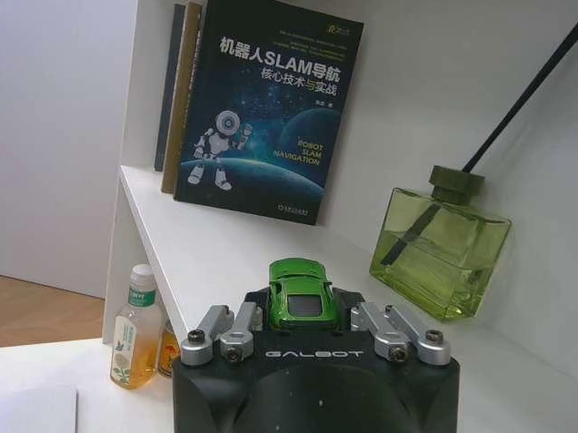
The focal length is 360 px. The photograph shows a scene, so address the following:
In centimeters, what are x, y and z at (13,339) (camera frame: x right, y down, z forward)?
(-129.8, 57.8, 164.0)

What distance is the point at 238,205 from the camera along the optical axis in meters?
0.458

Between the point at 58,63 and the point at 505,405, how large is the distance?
2.150 m

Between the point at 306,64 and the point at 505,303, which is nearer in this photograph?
the point at 505,303

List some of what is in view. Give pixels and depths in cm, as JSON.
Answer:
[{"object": "green diffuser bottle", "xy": [439, 252], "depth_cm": 28.7}, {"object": "green car", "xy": [303, 293], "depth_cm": 19.3}]

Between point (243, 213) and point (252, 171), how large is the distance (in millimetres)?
56

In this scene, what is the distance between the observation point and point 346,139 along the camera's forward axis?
1.497ft

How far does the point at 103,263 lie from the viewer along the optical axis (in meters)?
2.028

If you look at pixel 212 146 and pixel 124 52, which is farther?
pixel 124 52

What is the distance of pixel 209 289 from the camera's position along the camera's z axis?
0.838ft

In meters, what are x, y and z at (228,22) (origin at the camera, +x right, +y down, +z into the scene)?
(-0.070, -0.225, 0.410)

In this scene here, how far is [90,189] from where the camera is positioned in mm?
1914

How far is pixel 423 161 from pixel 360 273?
0.129m

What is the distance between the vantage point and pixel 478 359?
243 mm

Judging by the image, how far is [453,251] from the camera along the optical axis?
0.274 m

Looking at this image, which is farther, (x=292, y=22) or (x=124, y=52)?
(x=124, y=52)

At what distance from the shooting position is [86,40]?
169.6 cm

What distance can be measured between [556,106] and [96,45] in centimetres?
198.1
